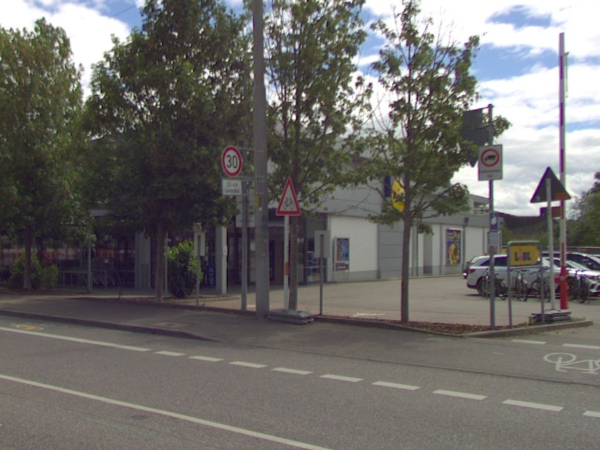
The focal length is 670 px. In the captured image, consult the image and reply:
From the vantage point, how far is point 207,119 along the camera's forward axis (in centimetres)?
1567

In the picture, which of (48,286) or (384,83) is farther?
(48,286)

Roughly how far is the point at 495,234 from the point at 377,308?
1616 inches

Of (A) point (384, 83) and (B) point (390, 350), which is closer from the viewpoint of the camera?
(B) point (390, 350)

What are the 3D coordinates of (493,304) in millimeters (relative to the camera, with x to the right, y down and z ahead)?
(6779, 2803, 25930)

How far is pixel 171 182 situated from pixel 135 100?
2853 mm

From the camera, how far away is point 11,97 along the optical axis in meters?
20.5

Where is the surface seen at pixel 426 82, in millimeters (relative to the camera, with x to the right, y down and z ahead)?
(2458, -2787, 14187)

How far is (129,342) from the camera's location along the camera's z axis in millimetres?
11727

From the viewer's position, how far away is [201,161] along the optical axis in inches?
591

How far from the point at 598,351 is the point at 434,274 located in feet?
119

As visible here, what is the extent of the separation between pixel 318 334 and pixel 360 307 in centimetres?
1118

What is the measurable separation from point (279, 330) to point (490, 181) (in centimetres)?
462

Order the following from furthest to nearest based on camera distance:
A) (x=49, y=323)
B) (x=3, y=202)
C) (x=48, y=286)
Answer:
(x=48, y=286) > (x=3, y=202) > (x=49, y=323)

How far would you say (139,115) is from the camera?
15811mm

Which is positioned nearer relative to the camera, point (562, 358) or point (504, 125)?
point (562, 358)

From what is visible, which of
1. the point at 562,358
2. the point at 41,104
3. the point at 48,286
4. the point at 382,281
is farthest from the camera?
the point at 382,281

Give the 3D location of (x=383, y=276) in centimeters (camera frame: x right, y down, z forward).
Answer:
(444, 281, 3880)

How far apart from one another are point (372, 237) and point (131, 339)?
88.3 feet

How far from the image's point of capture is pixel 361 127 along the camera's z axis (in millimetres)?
14037

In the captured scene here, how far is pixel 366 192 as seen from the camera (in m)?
15.7

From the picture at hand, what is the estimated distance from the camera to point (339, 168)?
45.4 feet

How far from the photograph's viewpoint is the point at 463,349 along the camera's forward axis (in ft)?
35.8
